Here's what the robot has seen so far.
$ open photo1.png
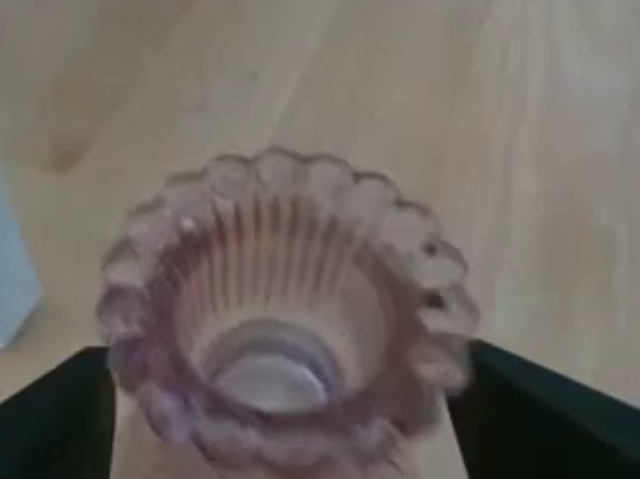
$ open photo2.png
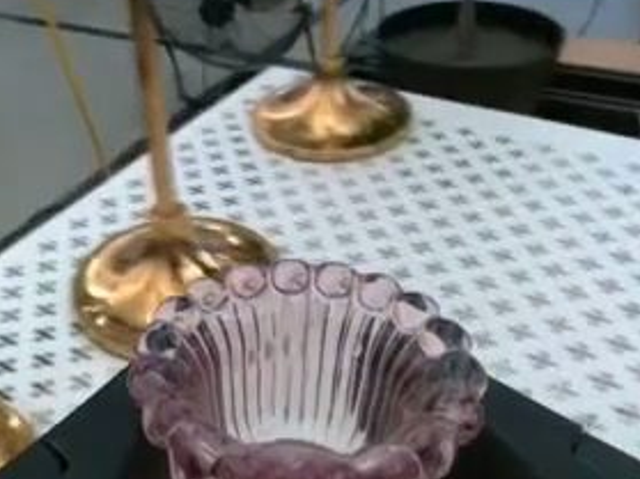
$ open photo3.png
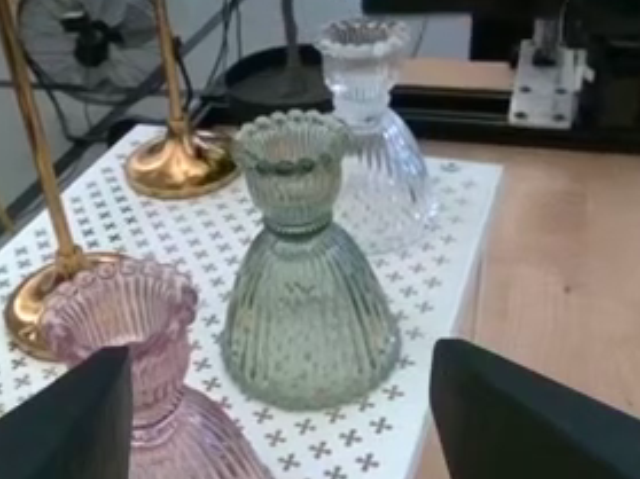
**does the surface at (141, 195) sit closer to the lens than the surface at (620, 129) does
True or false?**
True

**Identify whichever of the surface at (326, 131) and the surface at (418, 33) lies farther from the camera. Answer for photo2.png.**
The surface at (418, 33)

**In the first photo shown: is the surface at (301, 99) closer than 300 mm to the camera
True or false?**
True

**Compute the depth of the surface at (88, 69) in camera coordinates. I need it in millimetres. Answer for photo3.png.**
2510 mm

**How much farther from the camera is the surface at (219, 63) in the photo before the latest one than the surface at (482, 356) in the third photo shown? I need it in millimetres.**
2496 mm

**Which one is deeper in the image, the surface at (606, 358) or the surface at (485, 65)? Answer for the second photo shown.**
The surface at (485, 65)

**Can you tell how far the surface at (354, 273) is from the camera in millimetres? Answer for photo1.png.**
97 mm

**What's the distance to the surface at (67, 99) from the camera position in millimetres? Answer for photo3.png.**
2790 mm

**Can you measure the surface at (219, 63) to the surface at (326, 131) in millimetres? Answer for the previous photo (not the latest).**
2393 mm

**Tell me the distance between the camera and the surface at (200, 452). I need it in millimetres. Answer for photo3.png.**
197 mm

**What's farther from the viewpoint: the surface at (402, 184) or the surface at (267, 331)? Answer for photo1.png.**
The surface at (402, 184)

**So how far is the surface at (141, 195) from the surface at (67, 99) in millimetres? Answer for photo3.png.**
2616 mm

